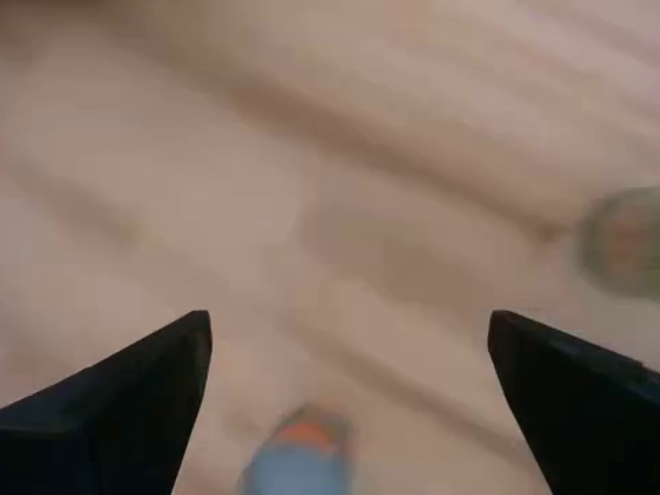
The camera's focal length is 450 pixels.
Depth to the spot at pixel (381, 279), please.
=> I'd estimate 30.4cm.
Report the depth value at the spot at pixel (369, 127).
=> Looks like 30.4cm.
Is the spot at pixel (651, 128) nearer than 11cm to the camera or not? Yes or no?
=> no
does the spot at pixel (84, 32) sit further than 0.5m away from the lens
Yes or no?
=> no
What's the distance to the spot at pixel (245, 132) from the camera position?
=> Estimated at 31.6cm.
